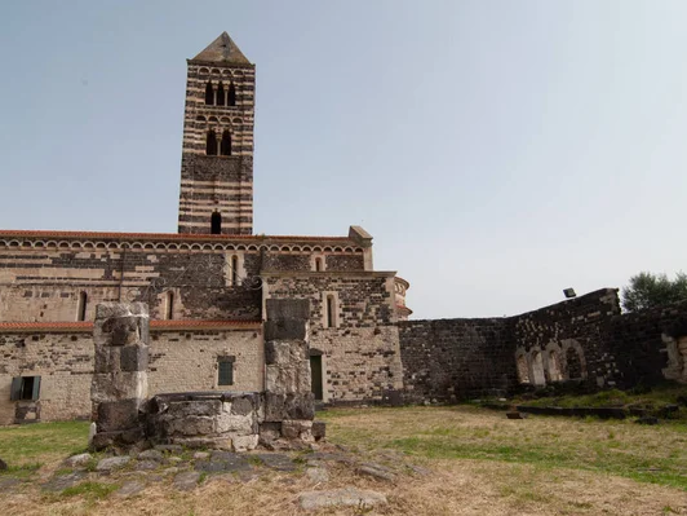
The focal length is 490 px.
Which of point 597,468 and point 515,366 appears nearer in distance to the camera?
point 597,468

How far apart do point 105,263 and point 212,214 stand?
26.1 ft

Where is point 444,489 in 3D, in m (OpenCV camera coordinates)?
(1.14, 2.61, 5.57)

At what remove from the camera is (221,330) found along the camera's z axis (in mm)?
18896

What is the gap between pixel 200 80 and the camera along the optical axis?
31531mm

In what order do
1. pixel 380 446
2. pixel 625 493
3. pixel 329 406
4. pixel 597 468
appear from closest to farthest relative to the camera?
pixel 625 493, pixel 597 468, pixel 380 446, pixel 329 406

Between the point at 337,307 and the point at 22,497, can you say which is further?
the point at 337,307

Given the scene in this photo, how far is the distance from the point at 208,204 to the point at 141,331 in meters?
21.1

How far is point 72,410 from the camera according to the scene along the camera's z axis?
681 inches

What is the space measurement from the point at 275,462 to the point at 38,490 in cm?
283

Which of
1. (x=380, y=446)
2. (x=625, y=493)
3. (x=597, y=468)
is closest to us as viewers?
(x=625, y=493)

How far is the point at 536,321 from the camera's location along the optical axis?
20567 millimetres

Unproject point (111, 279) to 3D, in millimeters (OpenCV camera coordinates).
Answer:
(-10279, 977, 21682)

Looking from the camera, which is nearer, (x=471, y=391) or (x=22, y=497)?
(x=22, y=497)

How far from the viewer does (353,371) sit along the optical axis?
2024 centimetres

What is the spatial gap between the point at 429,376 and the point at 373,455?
47.3ft

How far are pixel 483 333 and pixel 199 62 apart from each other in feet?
79.9

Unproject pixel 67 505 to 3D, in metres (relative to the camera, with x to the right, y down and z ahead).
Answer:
(-2.87, 2.57, 5.08)

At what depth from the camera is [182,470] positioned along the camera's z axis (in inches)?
250

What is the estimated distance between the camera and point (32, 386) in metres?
17.2

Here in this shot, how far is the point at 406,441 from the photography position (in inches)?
389

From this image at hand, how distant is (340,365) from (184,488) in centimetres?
1485

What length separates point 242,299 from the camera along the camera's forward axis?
22.0 meters
